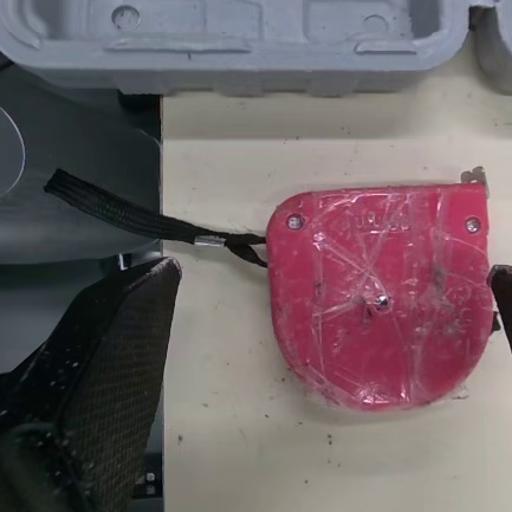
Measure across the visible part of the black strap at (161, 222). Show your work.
Physical size: about 6.1 cm
Edges: (46, 184), (256, 254)
Size in the image = sqrt((256 - 46)^2 + (254 - 184)^2) = 221 px
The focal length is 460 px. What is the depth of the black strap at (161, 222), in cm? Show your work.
Depth = focal length * physical size / size in the image = 460 * 6.1 / 221 = 12.7 cm
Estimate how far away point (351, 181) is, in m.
0.133
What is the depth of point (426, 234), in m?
0.113
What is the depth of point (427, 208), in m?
0.114
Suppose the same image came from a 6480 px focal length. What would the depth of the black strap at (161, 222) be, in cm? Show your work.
Depth = focal length * physical size / size in the image = 6480 * 6.1 / 221 = 178.9 cm
